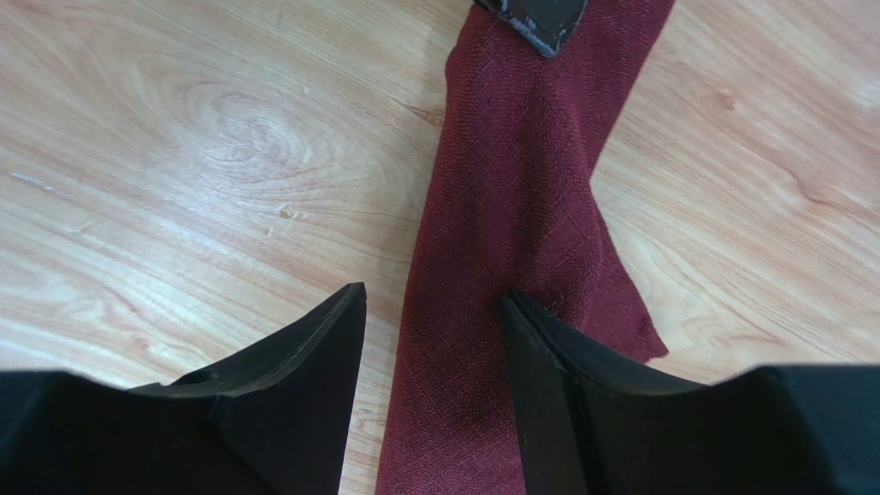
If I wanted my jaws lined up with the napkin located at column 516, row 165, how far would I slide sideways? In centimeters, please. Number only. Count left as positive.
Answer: -2.8
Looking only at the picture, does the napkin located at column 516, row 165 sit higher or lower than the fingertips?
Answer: Higher.
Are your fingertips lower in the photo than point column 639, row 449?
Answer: No.
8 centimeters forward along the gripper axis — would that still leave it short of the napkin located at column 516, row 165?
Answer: No.
